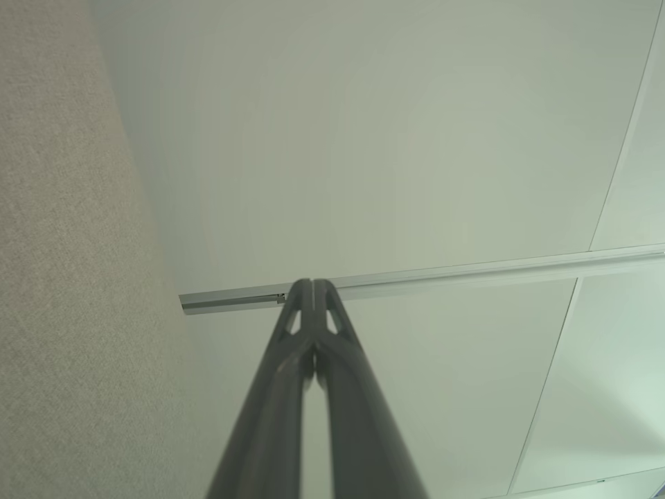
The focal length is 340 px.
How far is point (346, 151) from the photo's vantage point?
67.9cm

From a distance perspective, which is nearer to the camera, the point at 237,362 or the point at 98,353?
the point at 98,353

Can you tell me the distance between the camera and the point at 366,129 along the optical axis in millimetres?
664

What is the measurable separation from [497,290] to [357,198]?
0.431 meters

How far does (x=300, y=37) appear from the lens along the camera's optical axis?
1.951 ft

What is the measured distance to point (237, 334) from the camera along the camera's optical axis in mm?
844

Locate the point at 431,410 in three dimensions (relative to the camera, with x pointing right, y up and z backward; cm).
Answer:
(30.5, -49.2, -101.7)

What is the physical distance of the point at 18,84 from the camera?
0.203 metres

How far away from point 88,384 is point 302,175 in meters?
0.540

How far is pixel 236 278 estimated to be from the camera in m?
0.771

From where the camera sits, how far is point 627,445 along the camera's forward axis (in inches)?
47.15

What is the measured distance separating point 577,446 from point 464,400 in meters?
0.561

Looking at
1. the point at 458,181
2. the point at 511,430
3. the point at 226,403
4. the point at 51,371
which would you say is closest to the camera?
the point at 51,371

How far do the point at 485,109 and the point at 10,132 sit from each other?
689 millimetres

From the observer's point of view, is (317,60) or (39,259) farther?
(317,60)

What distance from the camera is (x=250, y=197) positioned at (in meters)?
0.697

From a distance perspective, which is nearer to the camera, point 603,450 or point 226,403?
point 226,403

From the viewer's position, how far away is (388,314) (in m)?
0.846

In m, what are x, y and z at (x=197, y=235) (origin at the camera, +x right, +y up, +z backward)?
(-0.289, 0.030, -0.715)

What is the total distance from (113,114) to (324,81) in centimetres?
39.6

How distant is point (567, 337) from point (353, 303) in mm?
615

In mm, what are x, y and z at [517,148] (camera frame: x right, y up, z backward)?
(363, 199, -679)

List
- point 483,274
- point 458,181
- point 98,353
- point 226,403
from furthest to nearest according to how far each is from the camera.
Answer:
point 226,403, point 483,274, point 458,181, point 98,353
